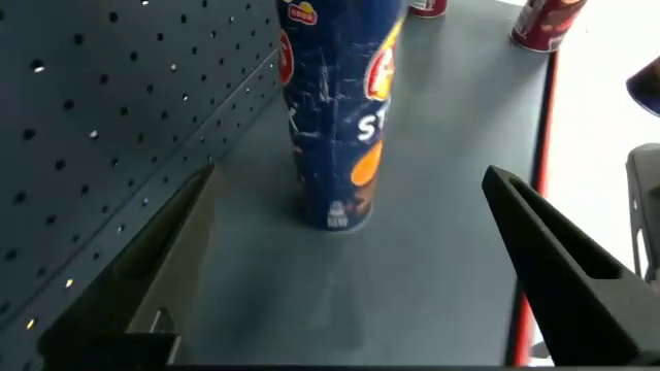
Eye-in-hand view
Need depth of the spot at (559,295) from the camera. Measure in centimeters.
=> 8.7 centimeters
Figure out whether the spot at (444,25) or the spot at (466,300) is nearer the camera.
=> the spot at (466,300)
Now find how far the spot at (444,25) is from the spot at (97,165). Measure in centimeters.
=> 47.9 centimeters
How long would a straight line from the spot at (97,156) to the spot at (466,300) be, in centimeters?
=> 28.0 centimeters
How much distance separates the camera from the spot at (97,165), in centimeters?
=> 22.4 centimeters
